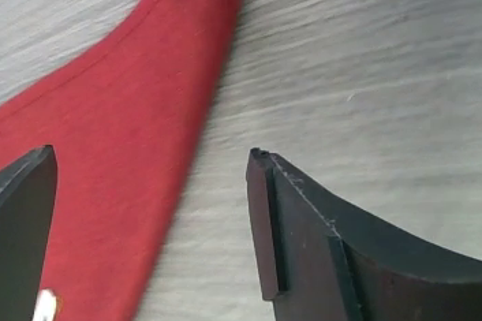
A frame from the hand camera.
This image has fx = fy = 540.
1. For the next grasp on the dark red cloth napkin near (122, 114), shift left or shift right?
Left
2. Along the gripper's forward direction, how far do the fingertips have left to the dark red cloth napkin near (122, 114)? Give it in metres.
0.084 m
